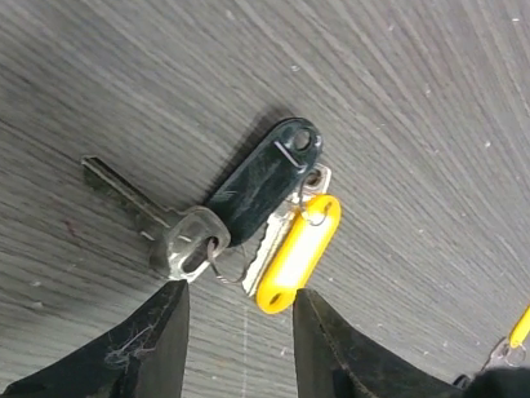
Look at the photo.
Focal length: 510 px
Operator: From the image, estimate how long the black-tagged key at <288, 153> really is.
Robot: around 4.1 centimetres
Operator: Is the black-tagged key at <288, 153> farther from the camera than the yellow-tagged key at <288, 274>, or is it the other way around?
Robot: the yellow-tagged key
Operator: What is the true length of the yellow-tagged key at <288, 274>, not its size in pixels?
Robot: around 4.8 centimetres
